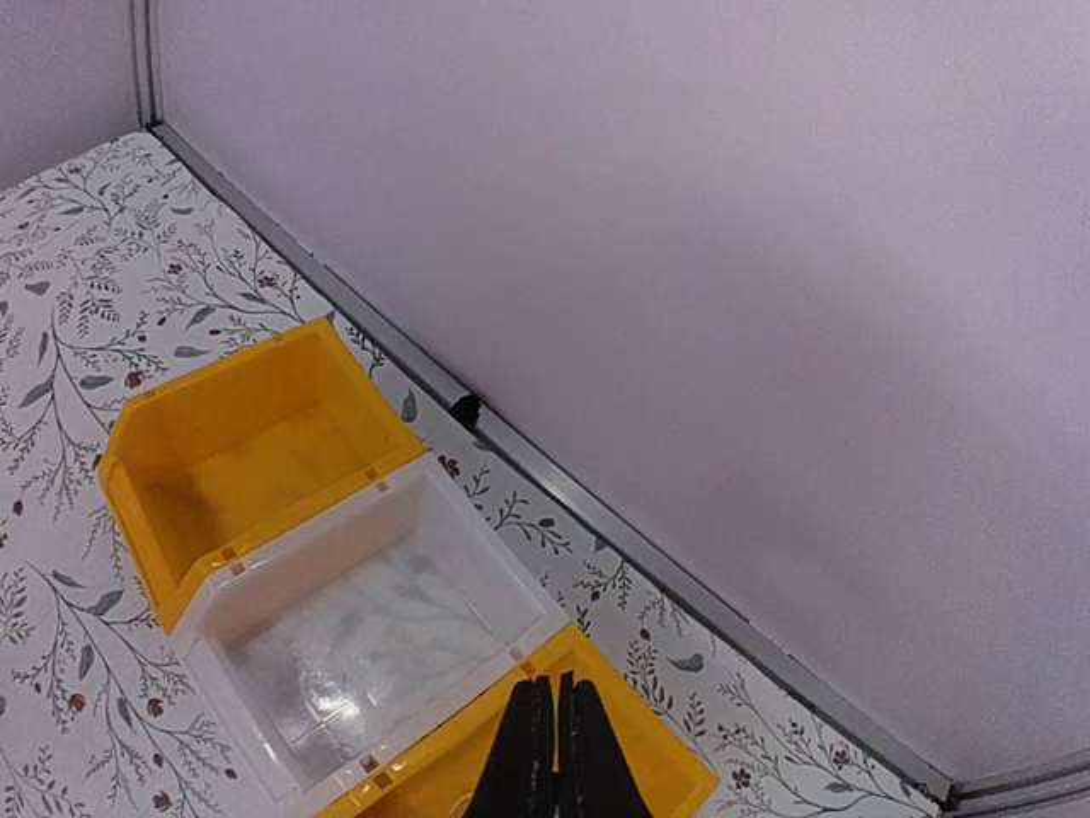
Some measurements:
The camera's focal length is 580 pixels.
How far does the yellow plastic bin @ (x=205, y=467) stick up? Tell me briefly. It stands 7.9 cm high.
